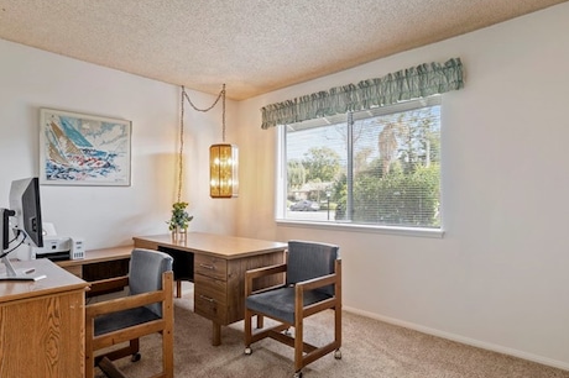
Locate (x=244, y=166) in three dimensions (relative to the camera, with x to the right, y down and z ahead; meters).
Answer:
(-0.52, -0.29, 4.61)

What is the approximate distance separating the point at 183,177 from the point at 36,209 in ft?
7.96

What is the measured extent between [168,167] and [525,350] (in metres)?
3.61

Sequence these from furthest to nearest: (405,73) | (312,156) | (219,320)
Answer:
1. (312,156)
2. (405,73)
3. (219,320)

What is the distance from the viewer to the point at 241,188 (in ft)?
15.2

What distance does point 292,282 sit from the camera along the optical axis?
278 cm

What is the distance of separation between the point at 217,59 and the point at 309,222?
188cm

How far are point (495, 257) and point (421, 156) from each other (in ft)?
3.30

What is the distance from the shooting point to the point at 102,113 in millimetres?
3458

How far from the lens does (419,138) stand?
3.24m

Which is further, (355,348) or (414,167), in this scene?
(414,167)

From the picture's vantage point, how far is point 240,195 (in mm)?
4650

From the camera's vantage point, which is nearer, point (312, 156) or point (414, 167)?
point (414, 167)

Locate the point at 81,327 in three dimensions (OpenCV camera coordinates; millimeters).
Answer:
(-951, 650, 1601)

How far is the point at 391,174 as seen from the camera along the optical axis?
3382 millimetres

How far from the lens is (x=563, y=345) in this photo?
2.45m

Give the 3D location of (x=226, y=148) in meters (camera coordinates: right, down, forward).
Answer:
(-0.61, -0.41, 3.76)

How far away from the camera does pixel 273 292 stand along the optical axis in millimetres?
2572

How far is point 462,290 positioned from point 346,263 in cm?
106

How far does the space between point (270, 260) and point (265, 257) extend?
60mm

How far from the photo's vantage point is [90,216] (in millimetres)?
3355

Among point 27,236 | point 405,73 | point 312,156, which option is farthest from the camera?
point 312,156

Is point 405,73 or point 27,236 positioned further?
point 405,73
